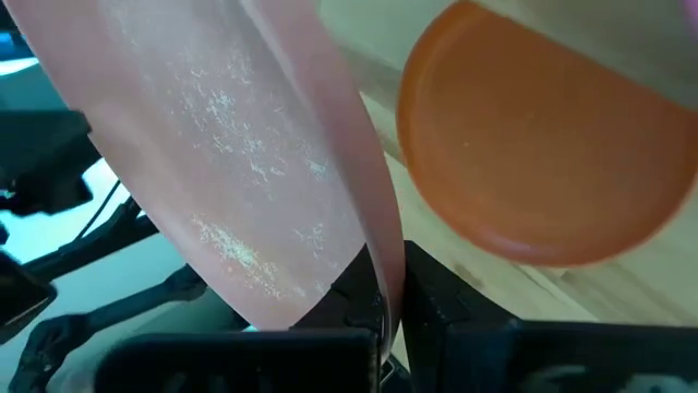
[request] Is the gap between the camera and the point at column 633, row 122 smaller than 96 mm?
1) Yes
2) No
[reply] 2
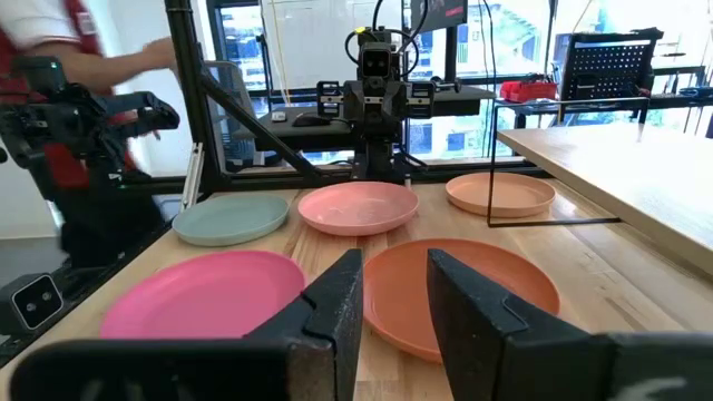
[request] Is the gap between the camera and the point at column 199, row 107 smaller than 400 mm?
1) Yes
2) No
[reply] 2
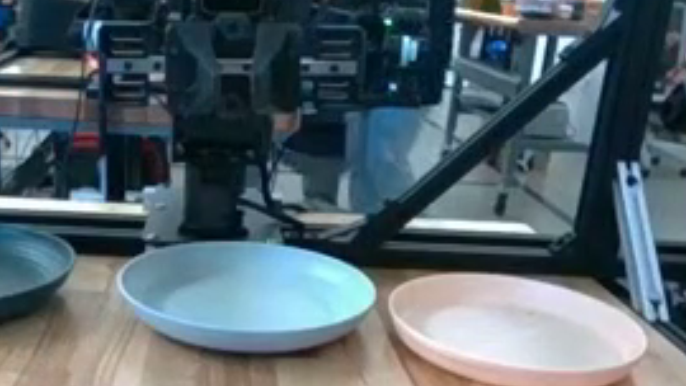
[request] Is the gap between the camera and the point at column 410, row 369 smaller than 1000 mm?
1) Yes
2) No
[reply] 1
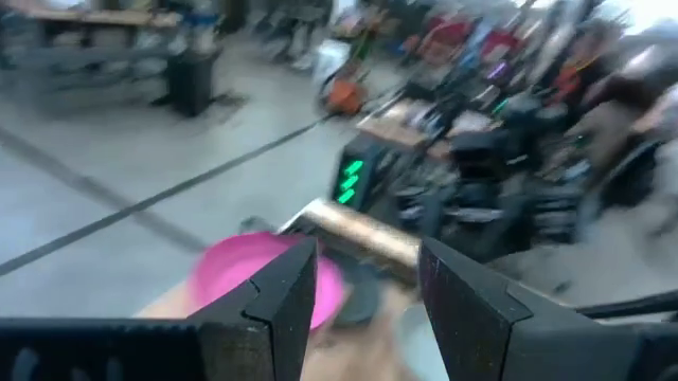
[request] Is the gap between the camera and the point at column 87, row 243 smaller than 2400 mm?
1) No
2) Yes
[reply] 2
